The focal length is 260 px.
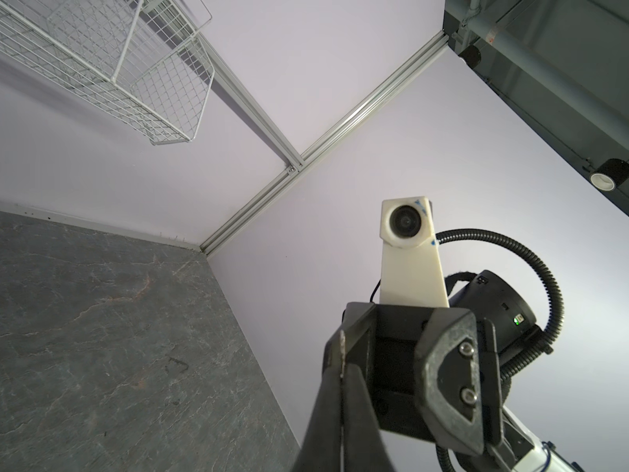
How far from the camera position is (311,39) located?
1.771ft

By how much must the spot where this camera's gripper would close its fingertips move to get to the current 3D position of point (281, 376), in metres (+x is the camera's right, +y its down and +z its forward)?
(-0.090, 0.296, 0.620)

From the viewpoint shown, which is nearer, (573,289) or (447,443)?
(447,443)

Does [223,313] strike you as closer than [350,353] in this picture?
No

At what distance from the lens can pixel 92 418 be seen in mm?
369

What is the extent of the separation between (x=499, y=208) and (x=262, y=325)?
0.699m

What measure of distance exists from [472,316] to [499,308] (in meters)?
0.112

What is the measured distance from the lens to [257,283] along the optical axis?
0.797 metres

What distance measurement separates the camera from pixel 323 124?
2.508 ft

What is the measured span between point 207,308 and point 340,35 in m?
0.670

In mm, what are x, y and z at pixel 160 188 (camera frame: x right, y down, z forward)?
(-344, -101, 631)

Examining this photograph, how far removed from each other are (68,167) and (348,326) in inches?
23.13

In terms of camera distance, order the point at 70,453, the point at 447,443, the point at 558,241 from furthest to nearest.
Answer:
the point at 558,241 > the point at 70,453 > the point at 447,443

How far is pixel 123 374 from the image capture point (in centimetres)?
43.2

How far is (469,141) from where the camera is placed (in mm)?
696

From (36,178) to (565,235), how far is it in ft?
3.514

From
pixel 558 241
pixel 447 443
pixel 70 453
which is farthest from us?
pixel 558 241

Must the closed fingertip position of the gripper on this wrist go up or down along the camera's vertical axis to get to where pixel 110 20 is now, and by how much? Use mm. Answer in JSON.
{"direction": "up", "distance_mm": 310}

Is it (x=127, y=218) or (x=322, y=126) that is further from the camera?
(x=322, y=126)

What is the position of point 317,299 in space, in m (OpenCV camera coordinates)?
(0.011, 0.165, 0.740)

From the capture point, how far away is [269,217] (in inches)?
32.86

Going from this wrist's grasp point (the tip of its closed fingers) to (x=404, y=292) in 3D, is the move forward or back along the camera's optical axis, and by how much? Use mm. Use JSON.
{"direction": "forward", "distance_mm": 82}

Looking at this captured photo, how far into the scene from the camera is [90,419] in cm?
36.6

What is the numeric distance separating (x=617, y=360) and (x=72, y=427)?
0.964m

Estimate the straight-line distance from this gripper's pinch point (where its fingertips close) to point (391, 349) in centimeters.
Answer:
8.9

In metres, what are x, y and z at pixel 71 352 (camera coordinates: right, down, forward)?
(-0.332, 0.149, 0.397)

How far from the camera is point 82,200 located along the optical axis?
547mm
